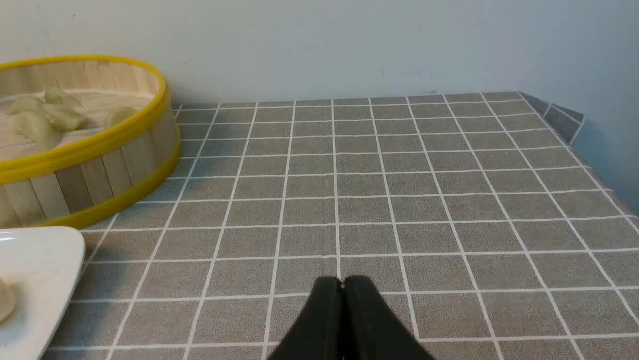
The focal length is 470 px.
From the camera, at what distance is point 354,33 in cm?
51.7

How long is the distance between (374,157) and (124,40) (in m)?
0.294

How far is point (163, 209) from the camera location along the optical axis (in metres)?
0.387

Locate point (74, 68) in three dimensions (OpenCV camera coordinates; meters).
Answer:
(-0.252, -0.114, 0.486)

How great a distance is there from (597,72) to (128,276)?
1.803 ft

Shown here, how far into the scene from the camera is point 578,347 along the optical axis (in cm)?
27.3

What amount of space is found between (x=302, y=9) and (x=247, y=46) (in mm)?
72

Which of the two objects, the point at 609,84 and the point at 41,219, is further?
the point at 609,84

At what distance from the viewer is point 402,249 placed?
343 mm

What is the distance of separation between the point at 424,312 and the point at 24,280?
267 millimetres

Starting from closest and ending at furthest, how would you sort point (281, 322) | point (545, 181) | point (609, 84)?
1. point (281, 322)
2. point (545, 181)
3. point (609, 84)

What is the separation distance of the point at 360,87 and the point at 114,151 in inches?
11.68

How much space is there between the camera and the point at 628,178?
653 millimetres

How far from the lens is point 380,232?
36.0 cm

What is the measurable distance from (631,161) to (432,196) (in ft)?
1.330

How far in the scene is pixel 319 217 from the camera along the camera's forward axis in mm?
376

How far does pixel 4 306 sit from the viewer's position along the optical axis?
0.289 meters

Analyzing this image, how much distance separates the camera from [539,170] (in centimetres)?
42.7

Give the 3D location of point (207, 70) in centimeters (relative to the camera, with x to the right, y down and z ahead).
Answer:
(-12.5, -12.2, 52.8)

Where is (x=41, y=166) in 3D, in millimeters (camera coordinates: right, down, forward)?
(-194, -9, 329)

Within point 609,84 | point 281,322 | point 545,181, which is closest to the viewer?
point 281,322

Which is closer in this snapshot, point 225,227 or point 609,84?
point 225,227

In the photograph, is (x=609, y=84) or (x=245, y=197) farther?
(x=609, y=84)
